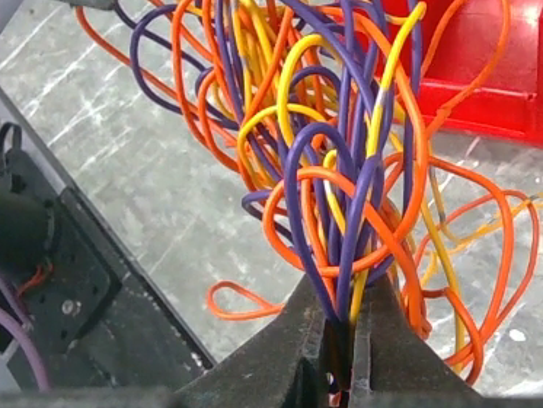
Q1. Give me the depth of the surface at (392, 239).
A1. approx. 116 mm

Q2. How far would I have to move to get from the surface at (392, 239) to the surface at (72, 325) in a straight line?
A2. approx. 412 mm

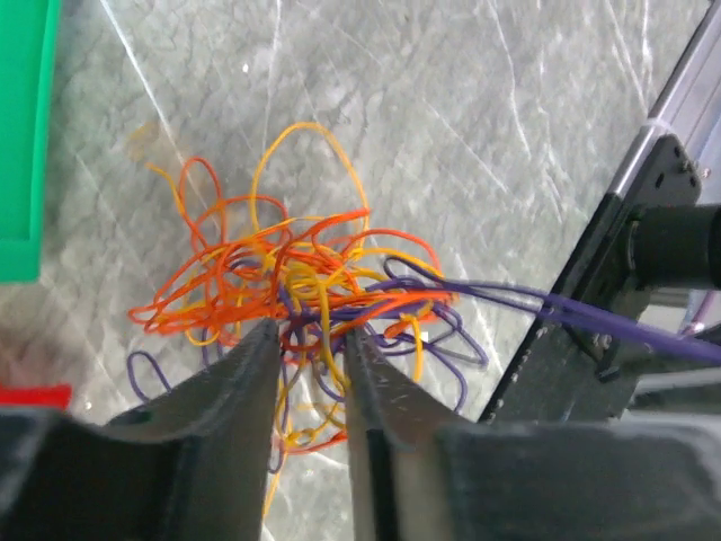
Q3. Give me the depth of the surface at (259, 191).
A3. approx. 243 mm

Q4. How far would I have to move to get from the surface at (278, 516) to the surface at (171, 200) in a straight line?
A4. approx. 173 mm

